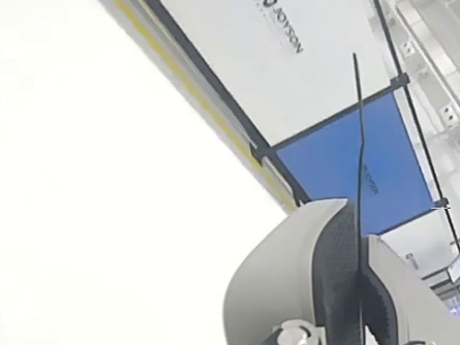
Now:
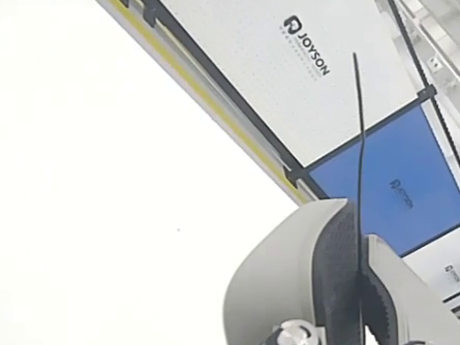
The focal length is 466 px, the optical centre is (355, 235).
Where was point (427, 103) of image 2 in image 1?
[399, 91]
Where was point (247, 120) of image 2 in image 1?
[214, 91]
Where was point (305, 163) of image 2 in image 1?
[272, 142]
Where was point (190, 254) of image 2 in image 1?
[168, 253]
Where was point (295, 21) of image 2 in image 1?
out of view
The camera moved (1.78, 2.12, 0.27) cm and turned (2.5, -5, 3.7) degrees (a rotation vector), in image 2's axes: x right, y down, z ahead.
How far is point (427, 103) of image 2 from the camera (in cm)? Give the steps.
Same point in image 1: (399, 91)
Lens distortion: small
Without the rotation = (399, 91) rotated by (-2.5, 5, -3.7) degrees = (431, 108)
Shift in y = 108 − 103 = 5 px, too small to triangulate
Estimated depth ≈ 296.8 cm
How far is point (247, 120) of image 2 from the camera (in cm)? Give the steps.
Same point in image 1: (214, 91)
Lens distortion: small
Without the rotation = (214, 91) rotated by (-2.5, 5, -3.7) degrees = (251, 124)
Shift in x = 251 − 247 = 4 px, too small to triangulate
Estimated depth ≈ 255.0 cm
